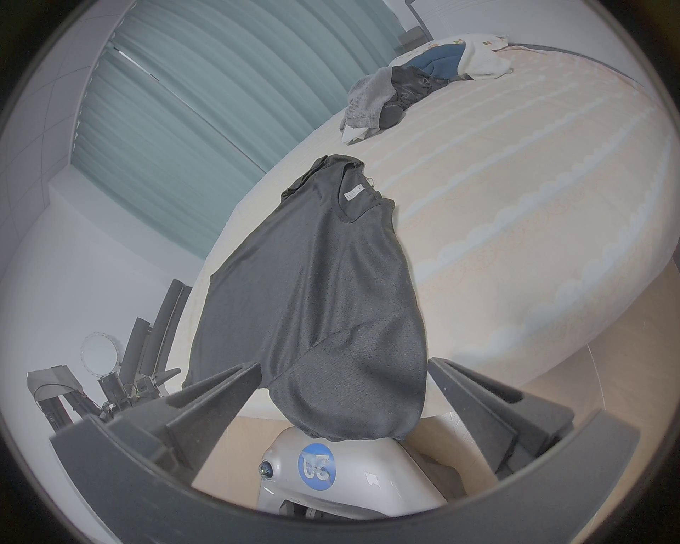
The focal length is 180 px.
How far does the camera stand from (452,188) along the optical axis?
16.9 centimetres

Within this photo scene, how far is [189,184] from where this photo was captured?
55.53 inches

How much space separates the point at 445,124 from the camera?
23.2cm

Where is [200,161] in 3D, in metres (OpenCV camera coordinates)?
(-1.288, -1.024, 1.273)

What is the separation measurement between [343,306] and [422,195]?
0.155 metres

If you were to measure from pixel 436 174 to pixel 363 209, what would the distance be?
0.105 metres

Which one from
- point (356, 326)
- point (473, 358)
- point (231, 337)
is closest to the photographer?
point (473, 358)

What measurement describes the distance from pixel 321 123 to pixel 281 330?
1.638m

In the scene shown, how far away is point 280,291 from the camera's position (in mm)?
270

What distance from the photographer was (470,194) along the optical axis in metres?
0.150

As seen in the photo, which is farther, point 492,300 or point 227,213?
point 227,213

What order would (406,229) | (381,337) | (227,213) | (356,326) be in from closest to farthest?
1. (381,337)
2. (356,326)
3. (406,229)
4. (227,213)

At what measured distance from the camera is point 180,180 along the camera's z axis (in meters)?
1.350

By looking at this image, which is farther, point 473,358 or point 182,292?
point 182,292

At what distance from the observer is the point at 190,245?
6.694 feet

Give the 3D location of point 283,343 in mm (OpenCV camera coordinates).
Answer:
(-68, 86, 210)

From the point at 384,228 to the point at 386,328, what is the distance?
10.9 centimetres

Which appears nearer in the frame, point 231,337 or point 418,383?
point 418,383

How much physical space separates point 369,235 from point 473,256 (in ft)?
0.371

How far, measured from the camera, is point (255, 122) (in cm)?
113.8

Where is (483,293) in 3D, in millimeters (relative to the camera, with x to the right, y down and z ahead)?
(103, 15, 110)

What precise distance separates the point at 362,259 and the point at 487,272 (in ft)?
0.392

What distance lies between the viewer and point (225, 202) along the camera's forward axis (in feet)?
5.477
